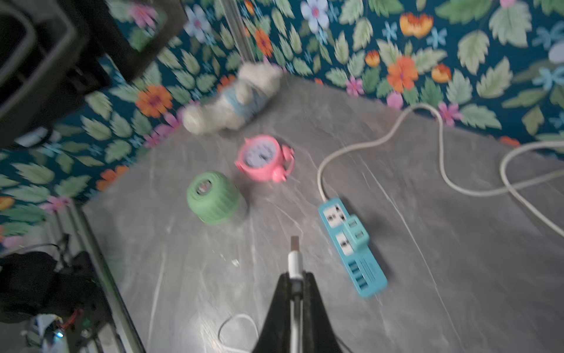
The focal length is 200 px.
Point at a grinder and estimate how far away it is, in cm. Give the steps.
Pixel: (212, 198)
Edge pixels: (194, 178), (239, 223)
Size in pixels = sqrt((239 - 194)^2 + (223 - 178)^2) = 64 px
True size: about 12.4 cm
Depth = focal length * true size / size in pixels = 200 * 12.4 / 64 = 38.8 cm
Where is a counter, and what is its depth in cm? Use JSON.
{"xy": [427, 275], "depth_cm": 32.8}
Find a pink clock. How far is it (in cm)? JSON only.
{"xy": [262, 157], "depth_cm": 49.9}
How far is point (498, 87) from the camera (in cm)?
36.3
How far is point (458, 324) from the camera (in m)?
0.288
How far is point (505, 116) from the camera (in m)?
0.385
